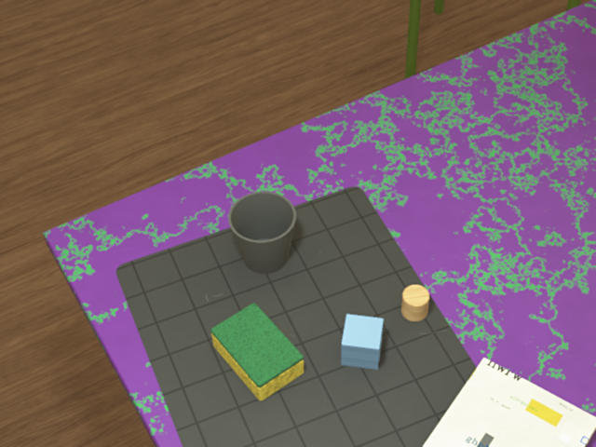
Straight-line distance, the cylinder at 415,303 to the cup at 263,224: 23 cm.
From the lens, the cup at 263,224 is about 129 cm away.
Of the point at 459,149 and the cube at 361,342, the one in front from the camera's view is the cube at 361,342.
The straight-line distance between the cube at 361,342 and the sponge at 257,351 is 12 cm.
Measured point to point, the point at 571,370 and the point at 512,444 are 14 cm apart.
